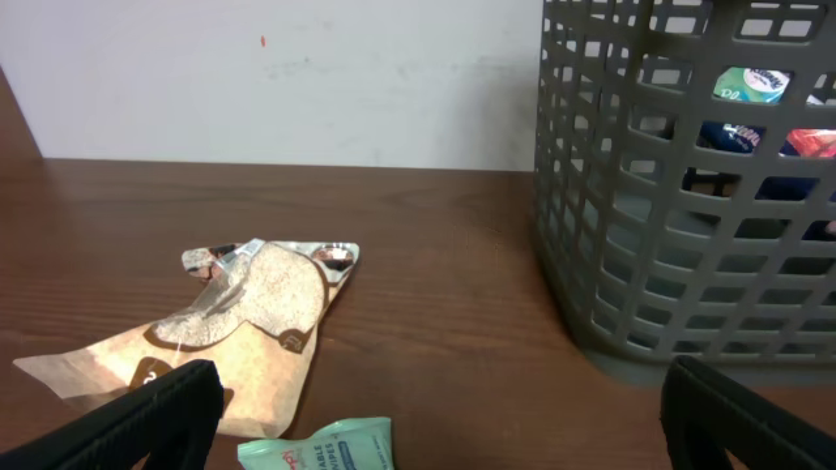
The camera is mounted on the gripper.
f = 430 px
Does the wipes packet at x=320, y=448 lie left or right of the jaws? For the wipes packet at x=320, y=448, it's left.
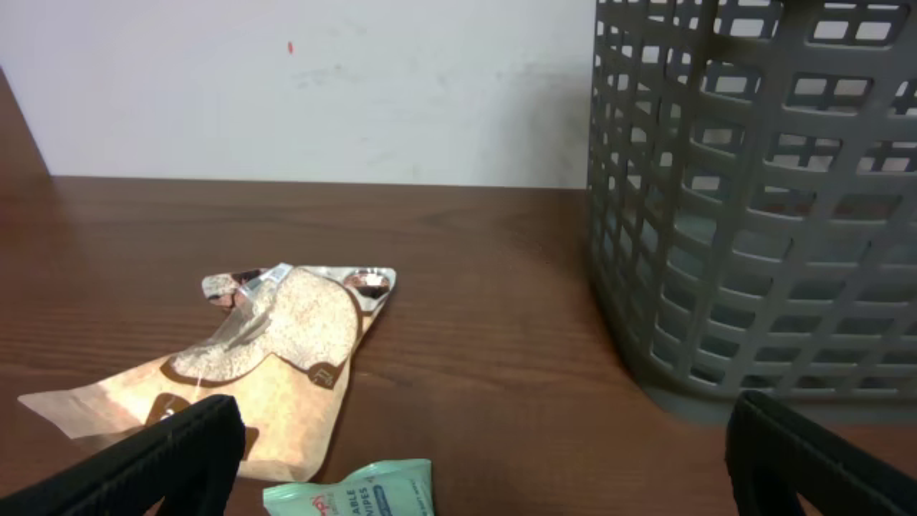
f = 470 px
Does the teal wipes packet at x=351, y=493 lie left or right of the jaws? For the teal wipes packet at x=351, y=493, it's left.
